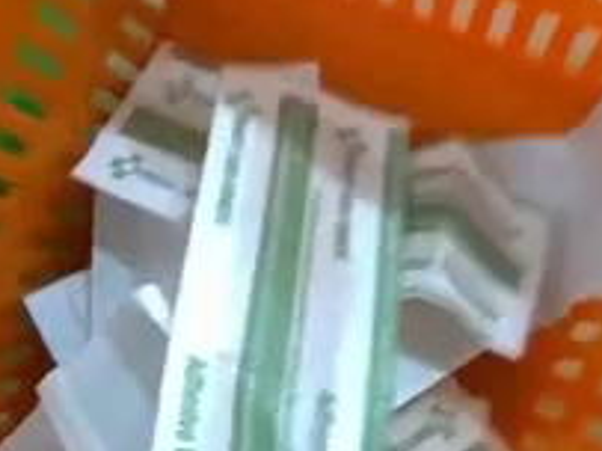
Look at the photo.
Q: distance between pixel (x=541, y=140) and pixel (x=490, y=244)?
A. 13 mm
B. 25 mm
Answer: B.
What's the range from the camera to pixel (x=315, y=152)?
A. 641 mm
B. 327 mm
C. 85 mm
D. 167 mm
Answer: D.
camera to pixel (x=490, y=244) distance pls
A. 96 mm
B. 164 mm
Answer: B.
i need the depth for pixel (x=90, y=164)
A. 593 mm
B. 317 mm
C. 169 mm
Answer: C.
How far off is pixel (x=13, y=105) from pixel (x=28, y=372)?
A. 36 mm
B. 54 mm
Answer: B.
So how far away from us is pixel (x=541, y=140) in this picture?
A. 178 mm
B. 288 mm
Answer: A.
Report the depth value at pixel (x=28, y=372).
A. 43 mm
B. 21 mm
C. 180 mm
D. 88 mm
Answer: C.
